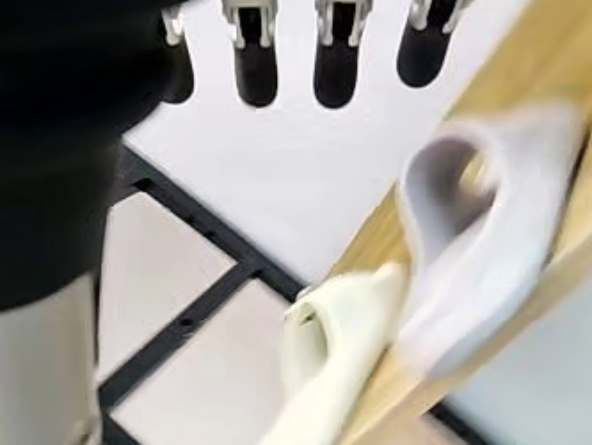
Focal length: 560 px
The estimated depth of the spot at pixel 342,70 from the camera is 16.5 centimeters.
The spot at pixel 276,234 has a depth from the camera of 61.5 centimeters.
The photo places the spot at pixel 447,294 at a depth of 25.5 centimeters.
The spot at pixel 566,73 lies at roughly 40.2 centimeters from the camera.
The spot at pixel 198,310 lies at roughly 57.5 centimeters from the camera.
By my estimate, the spot at pixel 287,264 is 62.2 centimeters from the camera.
Looking through the camera, the spot at pixel 18,186 is about 5.6 centimeters away.
The direct distance between the spot at pixel 342,70 and the spot at pixel 447,294 works out to 12.8 centimeters.
